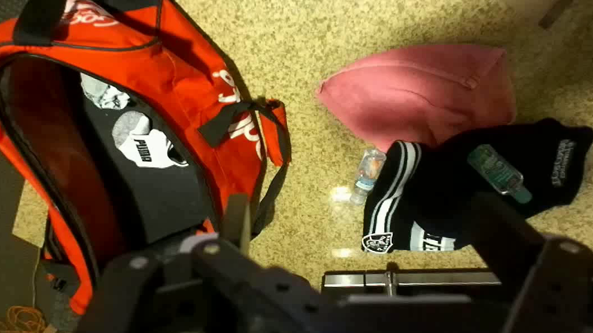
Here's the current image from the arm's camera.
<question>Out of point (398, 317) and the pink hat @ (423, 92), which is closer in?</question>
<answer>Point (398, 317) is closer.</answer>
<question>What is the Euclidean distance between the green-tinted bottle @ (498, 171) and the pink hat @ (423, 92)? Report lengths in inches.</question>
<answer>roughly 6.2 inches</answer>
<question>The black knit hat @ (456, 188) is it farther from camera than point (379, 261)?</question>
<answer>No</answer>
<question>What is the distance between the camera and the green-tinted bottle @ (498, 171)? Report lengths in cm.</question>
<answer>Its depth is about 59.9 centimetres.</answer>
